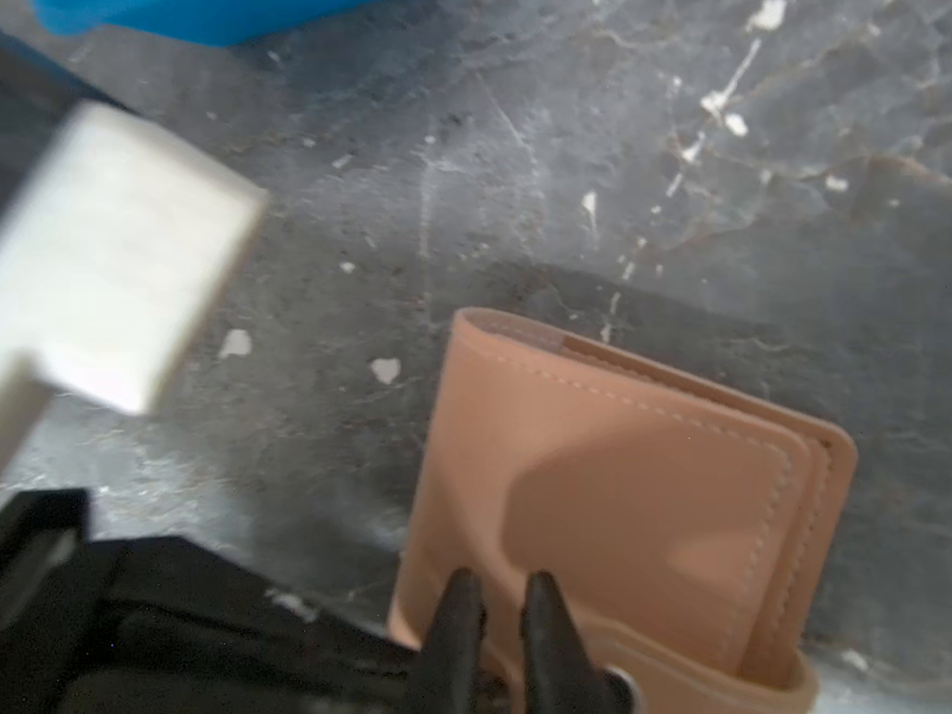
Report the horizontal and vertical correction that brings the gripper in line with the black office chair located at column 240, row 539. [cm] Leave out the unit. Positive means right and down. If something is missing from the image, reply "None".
None
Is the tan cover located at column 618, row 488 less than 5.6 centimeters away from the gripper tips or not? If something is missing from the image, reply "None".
Yep
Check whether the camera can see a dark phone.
Nope
